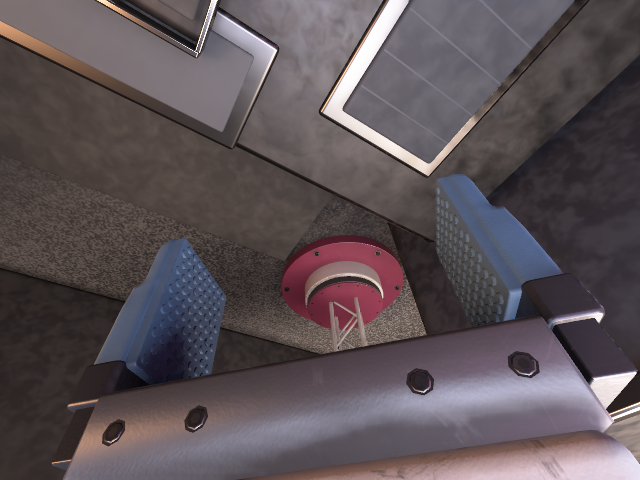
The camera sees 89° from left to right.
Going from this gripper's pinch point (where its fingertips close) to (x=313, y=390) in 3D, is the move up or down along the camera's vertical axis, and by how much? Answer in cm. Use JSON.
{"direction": "down", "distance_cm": 2.6}

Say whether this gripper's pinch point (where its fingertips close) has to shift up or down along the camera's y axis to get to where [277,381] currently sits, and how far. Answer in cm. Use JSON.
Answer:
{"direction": "down", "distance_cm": 2.6}

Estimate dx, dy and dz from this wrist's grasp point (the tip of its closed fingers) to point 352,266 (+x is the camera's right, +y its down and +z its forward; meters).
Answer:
(0.137, 0.109, 1.227)

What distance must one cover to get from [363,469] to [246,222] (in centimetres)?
123.7

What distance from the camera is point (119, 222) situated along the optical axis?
1239 millimetres

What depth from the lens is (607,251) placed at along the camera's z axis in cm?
55.1

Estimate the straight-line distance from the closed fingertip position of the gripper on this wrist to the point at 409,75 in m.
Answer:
0.499

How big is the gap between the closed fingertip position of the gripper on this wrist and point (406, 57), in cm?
49.3

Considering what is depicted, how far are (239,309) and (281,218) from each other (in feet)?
2.056

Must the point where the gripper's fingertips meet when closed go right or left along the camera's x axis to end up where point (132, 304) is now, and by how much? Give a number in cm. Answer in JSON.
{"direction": "left", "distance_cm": 5.8}

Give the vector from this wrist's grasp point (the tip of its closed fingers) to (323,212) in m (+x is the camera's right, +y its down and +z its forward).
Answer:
(0.015, -0.109, 1.132)

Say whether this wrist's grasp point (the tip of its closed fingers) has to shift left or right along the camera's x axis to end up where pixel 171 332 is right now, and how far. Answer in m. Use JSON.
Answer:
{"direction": "left", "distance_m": 0.046}

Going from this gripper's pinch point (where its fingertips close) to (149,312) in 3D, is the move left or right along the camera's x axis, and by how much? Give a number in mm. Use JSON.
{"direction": "left", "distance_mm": 50}

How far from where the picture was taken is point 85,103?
0.937 metres

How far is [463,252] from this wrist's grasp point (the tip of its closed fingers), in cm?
5.5

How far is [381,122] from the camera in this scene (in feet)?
1.881

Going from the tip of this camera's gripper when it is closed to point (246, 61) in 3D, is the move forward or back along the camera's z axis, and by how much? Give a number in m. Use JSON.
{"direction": "forward", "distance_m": 0.371}

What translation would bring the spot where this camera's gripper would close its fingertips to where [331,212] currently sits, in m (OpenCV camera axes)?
(0.046, -0.109, 1.134)

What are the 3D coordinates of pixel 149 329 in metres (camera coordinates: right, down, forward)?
(-0.049, 0.026, 0.094)

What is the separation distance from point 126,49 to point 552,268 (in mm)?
606
